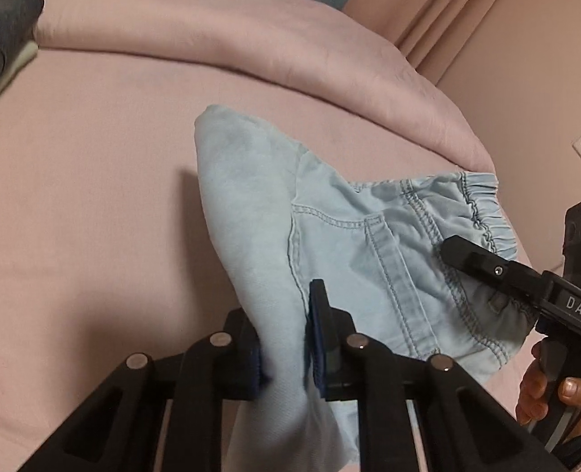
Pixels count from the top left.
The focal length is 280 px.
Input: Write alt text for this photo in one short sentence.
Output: Black gripper jaws hold a piece of light blue stitched fabric above a pink cloth surface.
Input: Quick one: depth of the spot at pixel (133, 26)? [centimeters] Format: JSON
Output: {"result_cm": 23.4}
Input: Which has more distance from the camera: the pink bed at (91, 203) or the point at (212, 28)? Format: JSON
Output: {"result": "point at (212, 28)"}
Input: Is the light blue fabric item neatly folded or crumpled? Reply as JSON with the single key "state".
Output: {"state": "crumpled"}
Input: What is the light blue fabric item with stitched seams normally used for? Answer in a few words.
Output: Wearing as clothing
